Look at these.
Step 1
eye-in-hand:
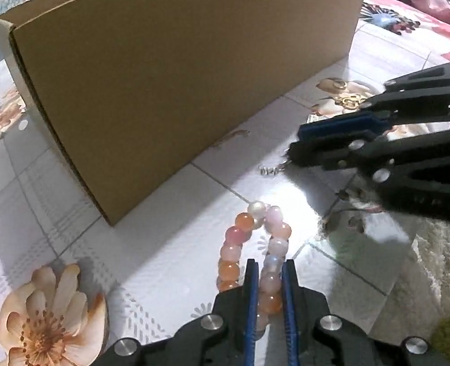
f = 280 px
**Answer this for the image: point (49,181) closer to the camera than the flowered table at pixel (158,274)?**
No

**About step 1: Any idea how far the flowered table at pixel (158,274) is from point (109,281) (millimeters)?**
Around 27 millimeters

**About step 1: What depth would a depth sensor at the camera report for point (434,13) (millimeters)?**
Around 423 millimeters

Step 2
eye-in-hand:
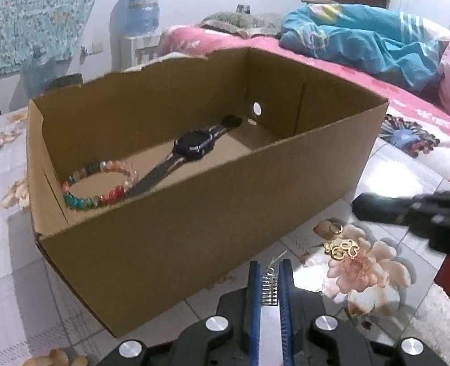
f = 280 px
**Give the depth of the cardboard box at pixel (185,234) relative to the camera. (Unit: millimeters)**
Around 150 millimeters

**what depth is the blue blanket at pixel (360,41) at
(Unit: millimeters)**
Around 609 millimeters

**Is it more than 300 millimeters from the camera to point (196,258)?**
No

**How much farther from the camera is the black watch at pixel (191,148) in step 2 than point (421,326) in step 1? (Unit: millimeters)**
224 millimeters

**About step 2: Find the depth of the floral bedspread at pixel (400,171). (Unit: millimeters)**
Around 305 millimeters

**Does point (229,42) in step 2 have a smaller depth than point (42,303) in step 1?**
No

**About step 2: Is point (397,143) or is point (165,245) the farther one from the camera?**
Point (397,143)

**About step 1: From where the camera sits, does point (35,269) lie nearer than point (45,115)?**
No

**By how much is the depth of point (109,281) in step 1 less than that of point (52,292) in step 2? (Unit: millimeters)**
65 millimeters

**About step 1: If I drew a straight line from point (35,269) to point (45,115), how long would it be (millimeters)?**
Around 97 millimeters

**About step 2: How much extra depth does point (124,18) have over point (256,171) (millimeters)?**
Around 1547 millimeters

